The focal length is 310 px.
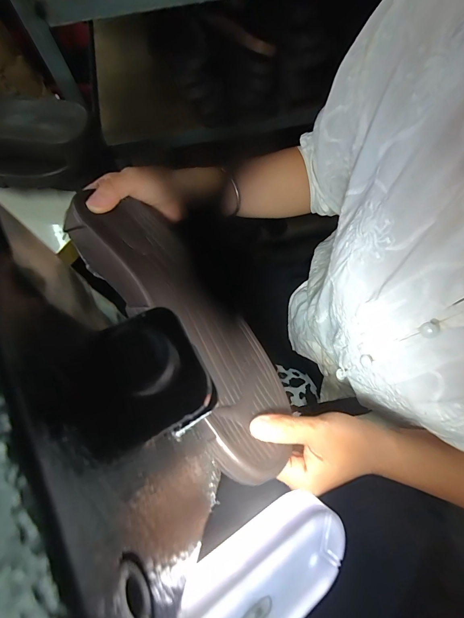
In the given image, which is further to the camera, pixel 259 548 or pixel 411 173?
pixel 411 173

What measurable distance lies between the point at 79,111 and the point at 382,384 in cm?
48.9

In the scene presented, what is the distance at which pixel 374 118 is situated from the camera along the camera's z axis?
24.5 centimetres

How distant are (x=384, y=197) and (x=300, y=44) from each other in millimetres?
527

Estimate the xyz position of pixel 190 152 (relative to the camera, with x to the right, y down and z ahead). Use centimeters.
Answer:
(-8.9, -33.6, 66.9)

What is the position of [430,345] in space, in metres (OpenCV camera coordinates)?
(0.151, 0.028, 0.237)

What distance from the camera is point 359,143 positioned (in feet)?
0.884

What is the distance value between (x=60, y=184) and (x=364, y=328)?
45.2 cm

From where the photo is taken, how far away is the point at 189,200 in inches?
13.97

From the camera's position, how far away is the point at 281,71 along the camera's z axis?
23.89 inches

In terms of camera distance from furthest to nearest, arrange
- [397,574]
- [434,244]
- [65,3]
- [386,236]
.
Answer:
[397,574] > [65,3] > [386,236] > [434,244]

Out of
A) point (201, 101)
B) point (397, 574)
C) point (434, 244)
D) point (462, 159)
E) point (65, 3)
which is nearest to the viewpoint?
point (462, 159)

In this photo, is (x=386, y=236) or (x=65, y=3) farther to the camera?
(x=65, y=3)

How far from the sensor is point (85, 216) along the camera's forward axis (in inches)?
10.57

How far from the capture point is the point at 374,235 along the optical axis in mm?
249

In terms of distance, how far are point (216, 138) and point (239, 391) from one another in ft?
1.938

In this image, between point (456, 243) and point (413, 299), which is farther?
point (413, 299)

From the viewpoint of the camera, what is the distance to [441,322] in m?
0.232

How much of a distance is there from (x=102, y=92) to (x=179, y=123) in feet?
0.739

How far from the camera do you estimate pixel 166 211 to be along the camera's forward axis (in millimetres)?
345

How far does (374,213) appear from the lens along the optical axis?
0.811 ft

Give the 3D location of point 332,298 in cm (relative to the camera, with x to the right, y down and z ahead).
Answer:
(9.9, -1.0, 30.5)

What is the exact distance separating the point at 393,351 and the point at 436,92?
184mm
